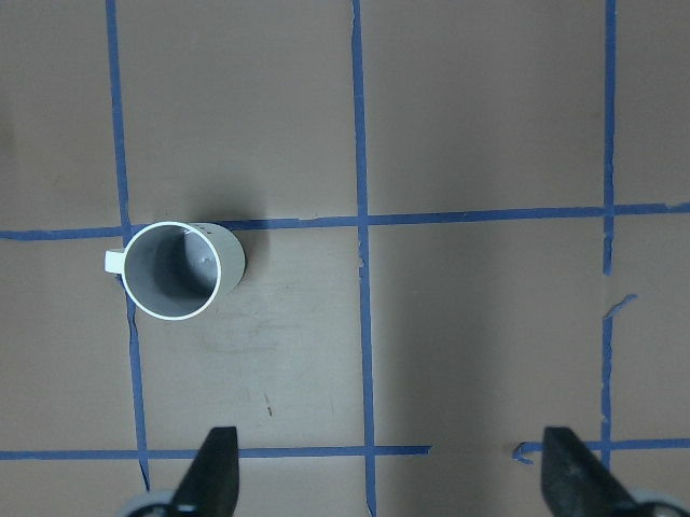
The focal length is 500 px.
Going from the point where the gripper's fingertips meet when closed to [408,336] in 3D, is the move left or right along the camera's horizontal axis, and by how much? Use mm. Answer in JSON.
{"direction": "right", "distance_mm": 47}

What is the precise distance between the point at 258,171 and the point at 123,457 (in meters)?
0.34

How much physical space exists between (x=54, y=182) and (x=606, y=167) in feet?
1.80

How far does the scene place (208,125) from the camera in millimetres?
495

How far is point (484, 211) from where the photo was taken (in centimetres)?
49.1

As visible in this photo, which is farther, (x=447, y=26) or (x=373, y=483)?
(x=373, y=483)

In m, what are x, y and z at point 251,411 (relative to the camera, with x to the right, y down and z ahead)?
(-0.102, 0.161, 0.519)

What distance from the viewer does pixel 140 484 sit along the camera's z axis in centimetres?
53.1

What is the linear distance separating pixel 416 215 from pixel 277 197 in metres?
0.14

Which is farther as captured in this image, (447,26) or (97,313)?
(97,313)

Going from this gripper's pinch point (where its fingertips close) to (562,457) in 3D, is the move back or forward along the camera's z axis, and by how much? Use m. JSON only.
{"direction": "back", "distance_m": 0.028}

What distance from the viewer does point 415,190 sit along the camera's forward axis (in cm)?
49.2

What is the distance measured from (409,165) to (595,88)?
19.1 cm

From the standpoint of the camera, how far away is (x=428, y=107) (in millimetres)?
484

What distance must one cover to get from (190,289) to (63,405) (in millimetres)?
189

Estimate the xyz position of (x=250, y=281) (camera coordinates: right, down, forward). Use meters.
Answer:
(-0.101, 0.024, 0.508)

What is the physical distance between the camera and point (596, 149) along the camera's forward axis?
0.48m

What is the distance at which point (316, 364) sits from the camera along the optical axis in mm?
512

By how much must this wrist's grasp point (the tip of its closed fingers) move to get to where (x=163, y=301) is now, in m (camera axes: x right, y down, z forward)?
(-0.182, -0.019, 0.295)

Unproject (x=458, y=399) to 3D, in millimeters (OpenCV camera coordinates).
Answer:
(111, 144, 509)

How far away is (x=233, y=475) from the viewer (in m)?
0.14

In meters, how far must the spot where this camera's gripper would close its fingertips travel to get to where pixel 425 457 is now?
0.39

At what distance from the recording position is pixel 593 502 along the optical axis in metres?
0.12

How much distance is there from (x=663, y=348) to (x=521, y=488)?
7.94 inches
